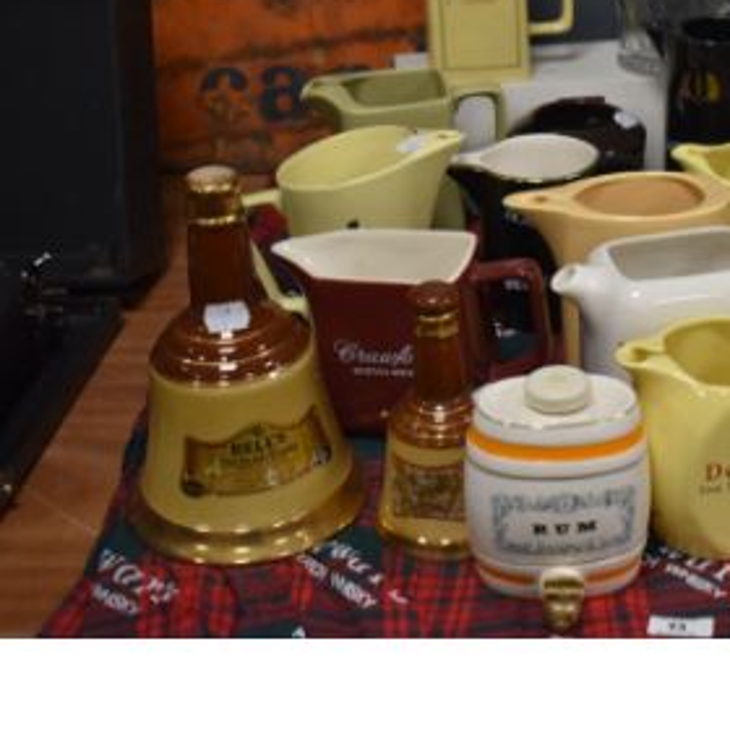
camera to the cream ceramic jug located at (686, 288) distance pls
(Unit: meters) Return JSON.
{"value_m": 1.44}
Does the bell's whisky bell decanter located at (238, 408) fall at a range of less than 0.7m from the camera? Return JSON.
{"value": false}
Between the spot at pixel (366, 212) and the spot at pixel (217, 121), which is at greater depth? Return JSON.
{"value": "spot at pixel (217, 121)"}
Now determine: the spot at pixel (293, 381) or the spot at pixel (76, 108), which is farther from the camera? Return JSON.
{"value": "spot at pixel (76, 108)"}
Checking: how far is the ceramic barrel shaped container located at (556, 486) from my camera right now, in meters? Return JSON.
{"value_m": 1.30}
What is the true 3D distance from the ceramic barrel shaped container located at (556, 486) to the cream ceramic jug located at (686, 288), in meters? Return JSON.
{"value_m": 0.20}
